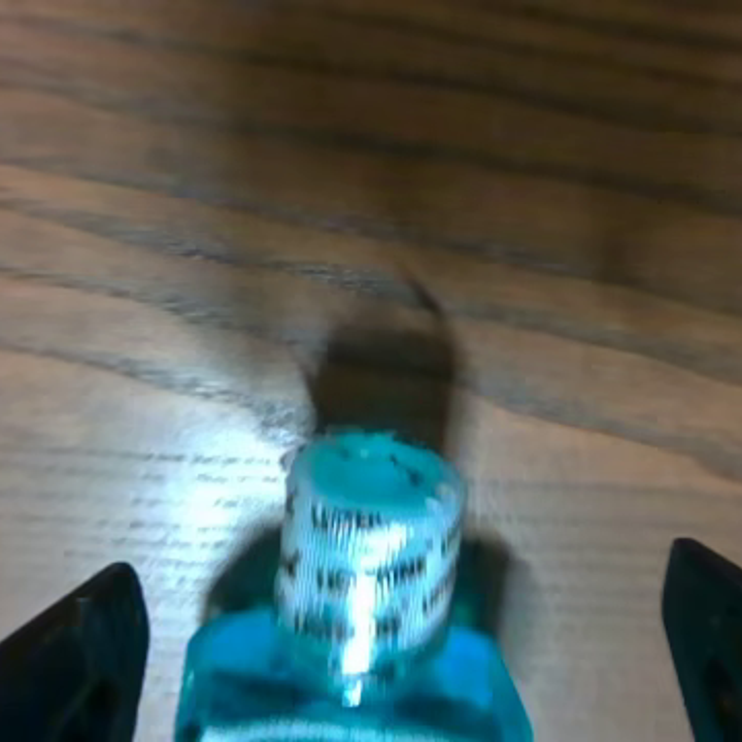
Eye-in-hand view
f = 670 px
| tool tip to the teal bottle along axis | 0.8 cm |
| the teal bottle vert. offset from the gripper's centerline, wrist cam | down 2.0 cm |
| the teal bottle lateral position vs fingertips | left 0.8 cm |
